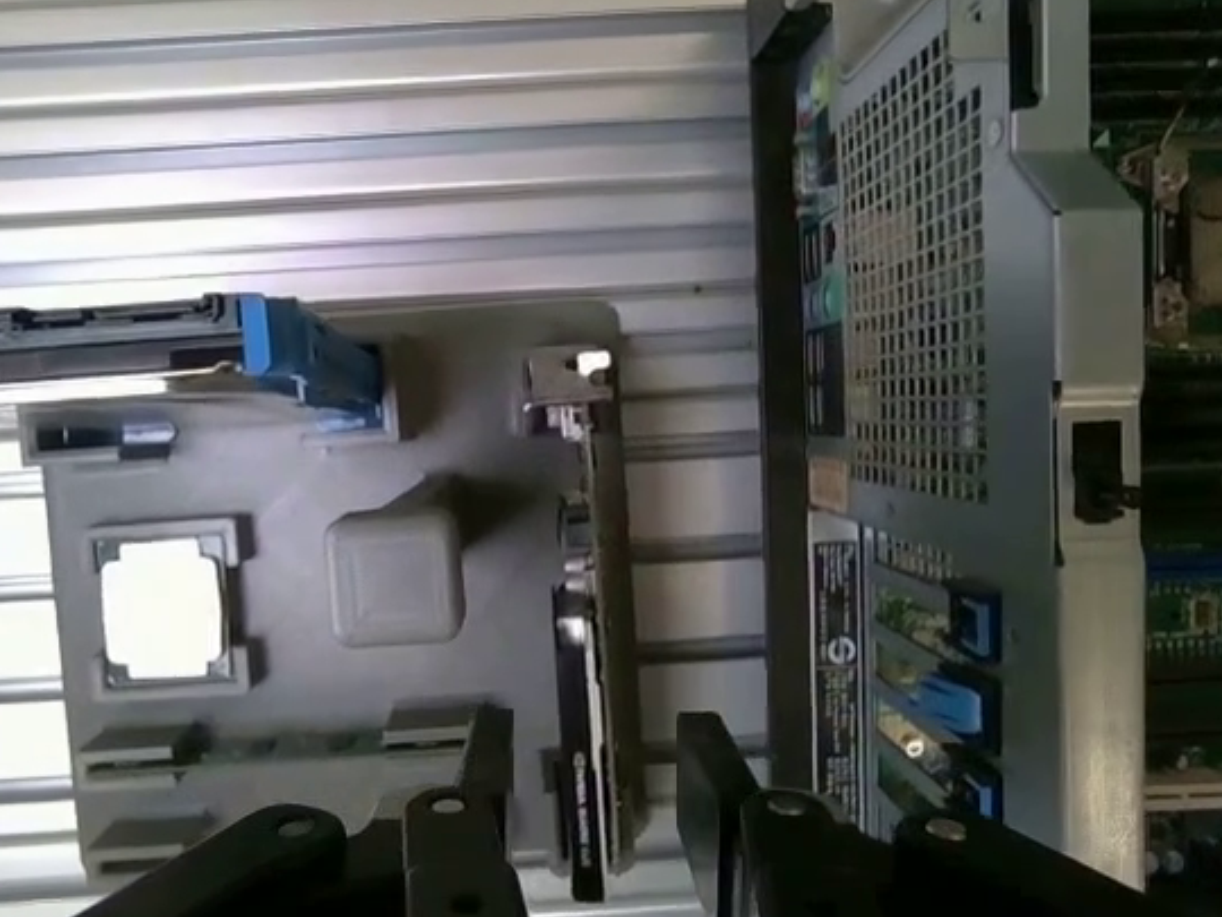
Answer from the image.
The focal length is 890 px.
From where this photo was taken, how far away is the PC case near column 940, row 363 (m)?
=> 0.22 meters
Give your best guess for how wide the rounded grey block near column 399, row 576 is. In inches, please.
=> 1 inch
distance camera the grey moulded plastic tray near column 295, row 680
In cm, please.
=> 33 centimeters
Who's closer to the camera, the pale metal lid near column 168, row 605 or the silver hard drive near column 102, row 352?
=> the silver hard drive
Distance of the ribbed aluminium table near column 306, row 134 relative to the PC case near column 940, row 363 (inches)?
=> 9 inches
